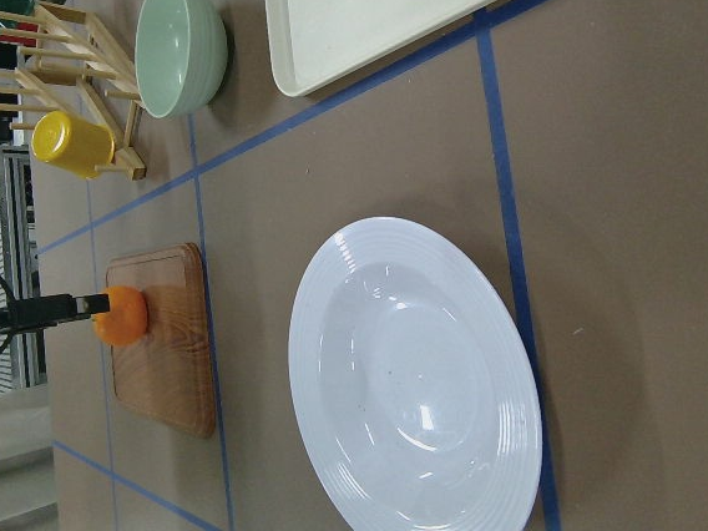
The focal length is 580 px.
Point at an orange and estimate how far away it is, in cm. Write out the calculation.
Pixel: (120, 325)
Opposite edges: (120, 286), (120, 345)
Apparent size = 345 - 286 = 59 px
True size ~ 7.4 cm
Depth = focal length * true size / apparent size = 580 * 7.4 / 59 = 72.7 cm
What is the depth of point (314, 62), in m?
0.462
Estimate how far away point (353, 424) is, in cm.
41.2
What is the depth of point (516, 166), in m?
0.328
